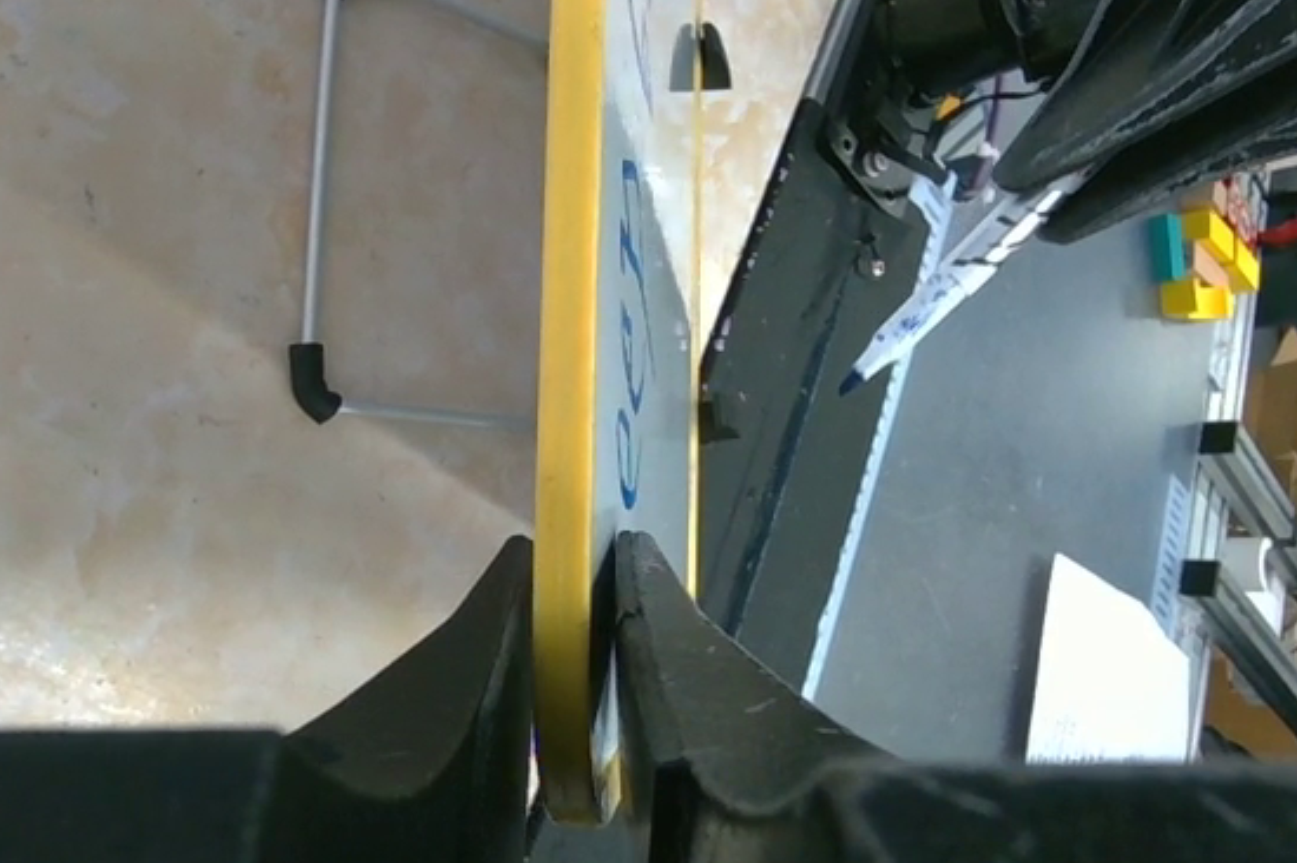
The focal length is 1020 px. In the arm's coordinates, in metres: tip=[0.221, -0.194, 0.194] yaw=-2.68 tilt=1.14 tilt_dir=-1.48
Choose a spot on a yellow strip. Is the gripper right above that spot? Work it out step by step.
Yellow strip: at (576, 86)
Where the gripper would land: (185, 562)
Offset right in the image ≈ -0.025 m (measured in the arm's xy plane; from this camera angle, the point appears right of the landing spot)
Offset up in the image ≈ 0.054 m
Image right, in the arm's axes = (cos(yaw), sin(yaw)) = (cos(-2.68), sin(-2.68)) = (-0.895, -0.445)
Image up, in the arm's axes = (-sin(yaw), cos(yaw)) = (0.445, -0.895)
Move = offset right × image right + offset up × image up = -0.025 × (-0.895, -0.445) + 0.054 × (0.445, -0.895) = (0.046, -0.037) m
Target = tip + move = (0.221, -0.194) + (0.046, -0.037) = (0.267, -0.231) m
Distance to move = √(0.046² + (-0.037)²) = 0.059 m
Lined up (within 0.02 m)? 0.059 ≥ 0.02, so no
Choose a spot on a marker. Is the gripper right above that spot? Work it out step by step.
Marker: at (1012, 220)
Where the gripper would land: (185, 562)
Offset right in the image ≈ 0.116 m
Offset up in the image ≈ 0.075 m
Image right, in the arm's axes = (cos(yaw), sin(yaw)) = (cos(-2.68), sin(-2.68)) = (-0.895, -0.445)
Image up, in the arm's axes = (-sin(yaw), cos(yaw)) = (0.445, -0.895)
Move = offset right × image right + offset up × image up = 0.116 × (-0.895, -0.445) + 0.075 × (0.445, -0.895) = (-0.070, -0.119) m
Target = tip + move = (0.221, -0.194) + (-0.070, -0.119) = (0.151, -0.313) m
Distance to move = √((-0.070)² + (-0.119)²) = 0.138 m
Lined up (within 0.02 m)? 0.138 ≥ 0.02, so no
